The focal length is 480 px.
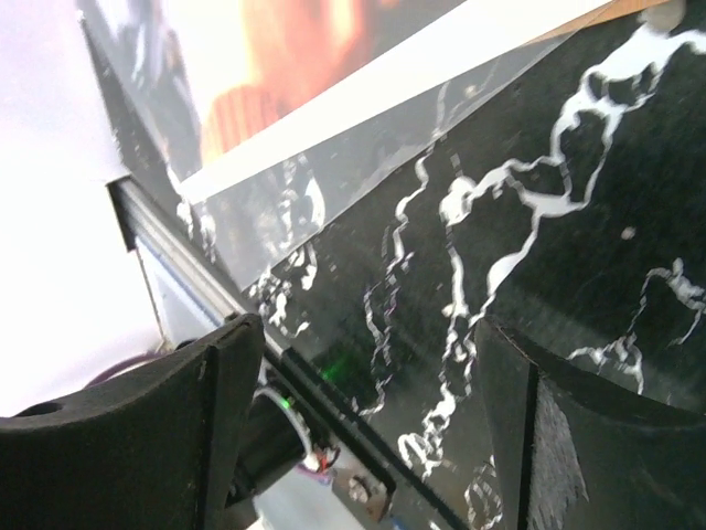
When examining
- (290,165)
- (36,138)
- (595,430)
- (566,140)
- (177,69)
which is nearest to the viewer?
(595,430)

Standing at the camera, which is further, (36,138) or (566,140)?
(36,138)

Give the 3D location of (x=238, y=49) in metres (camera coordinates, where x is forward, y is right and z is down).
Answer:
(0.218, -0.051, -0.096)

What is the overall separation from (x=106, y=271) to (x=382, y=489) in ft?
1.363

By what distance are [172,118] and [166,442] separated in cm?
26.3

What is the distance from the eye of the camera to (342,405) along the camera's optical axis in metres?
0.321

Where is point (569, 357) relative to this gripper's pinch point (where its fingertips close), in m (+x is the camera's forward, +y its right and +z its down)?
(0.006, 0.069, 0.012)

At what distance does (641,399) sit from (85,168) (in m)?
0.517

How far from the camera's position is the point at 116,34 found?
317mm

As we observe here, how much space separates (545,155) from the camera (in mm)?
132

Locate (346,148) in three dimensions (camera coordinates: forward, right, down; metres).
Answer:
(0.196, -0.002, -0.047)

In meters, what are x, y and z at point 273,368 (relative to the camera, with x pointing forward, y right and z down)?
(0.386, -0.063, 0.082)

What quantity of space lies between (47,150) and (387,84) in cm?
40.3

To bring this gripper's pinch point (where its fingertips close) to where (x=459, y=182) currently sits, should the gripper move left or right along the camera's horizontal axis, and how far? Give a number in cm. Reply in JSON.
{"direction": "right", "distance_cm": 3.2}

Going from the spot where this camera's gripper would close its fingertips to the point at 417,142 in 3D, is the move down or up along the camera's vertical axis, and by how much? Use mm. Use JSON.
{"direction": "up", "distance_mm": 62}

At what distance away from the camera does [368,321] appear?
0.247 metres

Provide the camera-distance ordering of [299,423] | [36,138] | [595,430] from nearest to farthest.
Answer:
[595,430] < [299,423] < [36,138]

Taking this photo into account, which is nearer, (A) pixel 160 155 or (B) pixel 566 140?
(B) pixel 566 140

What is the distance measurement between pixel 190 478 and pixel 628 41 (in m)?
0.134

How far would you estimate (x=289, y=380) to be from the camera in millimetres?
373

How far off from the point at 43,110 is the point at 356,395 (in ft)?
1.183

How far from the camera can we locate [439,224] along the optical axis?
17.7 cm

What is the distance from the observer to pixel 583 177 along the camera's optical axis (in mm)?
126

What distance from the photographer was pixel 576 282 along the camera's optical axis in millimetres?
142

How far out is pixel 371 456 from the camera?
1.059ft

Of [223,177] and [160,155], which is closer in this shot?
[223,177]

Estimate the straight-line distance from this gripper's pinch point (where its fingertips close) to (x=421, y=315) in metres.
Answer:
0.065
